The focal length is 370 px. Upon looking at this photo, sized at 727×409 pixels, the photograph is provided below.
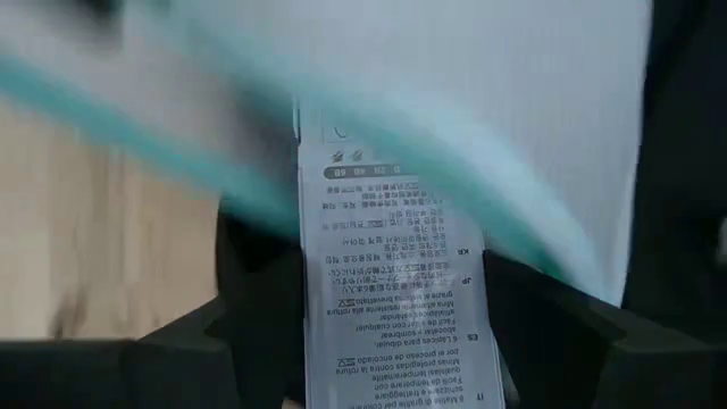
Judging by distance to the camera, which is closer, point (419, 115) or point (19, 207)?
point (419, 115)

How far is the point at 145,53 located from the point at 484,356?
133mm

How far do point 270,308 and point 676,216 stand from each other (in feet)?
0.812

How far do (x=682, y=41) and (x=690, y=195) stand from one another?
8.8 cm

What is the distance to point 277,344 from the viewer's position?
0.261ft

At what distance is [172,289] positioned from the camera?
0.195m

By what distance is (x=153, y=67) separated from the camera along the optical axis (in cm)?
11.4

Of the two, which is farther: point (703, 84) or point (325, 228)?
point (703, 84)

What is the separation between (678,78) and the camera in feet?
0.683

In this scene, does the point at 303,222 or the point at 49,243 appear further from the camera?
the point at 49,243

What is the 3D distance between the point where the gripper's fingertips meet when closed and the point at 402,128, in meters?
0.041

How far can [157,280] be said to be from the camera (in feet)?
0.637

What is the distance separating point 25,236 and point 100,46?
133mm

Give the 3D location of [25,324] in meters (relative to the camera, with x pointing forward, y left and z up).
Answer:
(0.183, 0.167, -0.060)

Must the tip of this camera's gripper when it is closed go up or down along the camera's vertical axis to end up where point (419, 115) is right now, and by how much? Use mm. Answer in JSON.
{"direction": "up", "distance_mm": 45}

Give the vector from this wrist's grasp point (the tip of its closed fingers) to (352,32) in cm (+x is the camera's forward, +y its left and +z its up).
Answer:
(0.5, 1.3, 7.2)

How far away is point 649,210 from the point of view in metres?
0.217

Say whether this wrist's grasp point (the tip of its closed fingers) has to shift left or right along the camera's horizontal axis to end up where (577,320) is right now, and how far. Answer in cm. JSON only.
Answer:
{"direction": "right", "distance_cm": 2.9}

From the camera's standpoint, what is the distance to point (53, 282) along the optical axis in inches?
7.36

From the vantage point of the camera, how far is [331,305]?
9.7 centimetres

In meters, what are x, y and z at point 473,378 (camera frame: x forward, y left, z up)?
(0.094, -0.029, -0.045)

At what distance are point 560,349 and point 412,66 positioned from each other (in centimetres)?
8.6

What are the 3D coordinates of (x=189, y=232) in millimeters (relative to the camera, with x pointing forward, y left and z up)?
(199, 93, -15)

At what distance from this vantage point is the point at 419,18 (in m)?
0.117

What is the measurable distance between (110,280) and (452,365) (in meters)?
0.181
